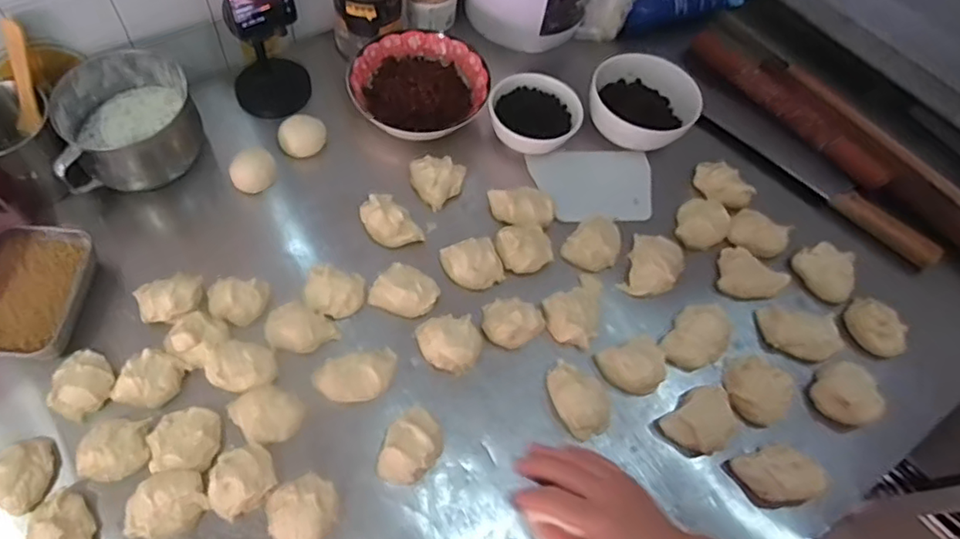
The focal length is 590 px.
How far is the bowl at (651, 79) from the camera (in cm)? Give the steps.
Endpoints: (588, 102), (703, 102)
True span ~ 14.5 cm
Span in the image = 703 - 588 = 115 px
Distance = focal length * true span / span in the image = 590 * 14.5 / 115 = 74.4 cm
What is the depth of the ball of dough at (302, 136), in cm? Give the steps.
Endpoints: (277, 136), (327, 136)
True span ~ 6.3 cm
Span in the image = 327 - 277 = 50 px
Distance = focal length * true span / span in the image = 590 * 6.3 / 50 = 74.3 cm
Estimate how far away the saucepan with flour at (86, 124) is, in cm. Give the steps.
Endpoints: (48, 117), (201, 117)
True span ~ 17.7 cm
Span in the image = 201 - 48 = 153 px
Distance = focal length * true span / span in the image = 590 * 17.7 / 153 = 68.3 cm
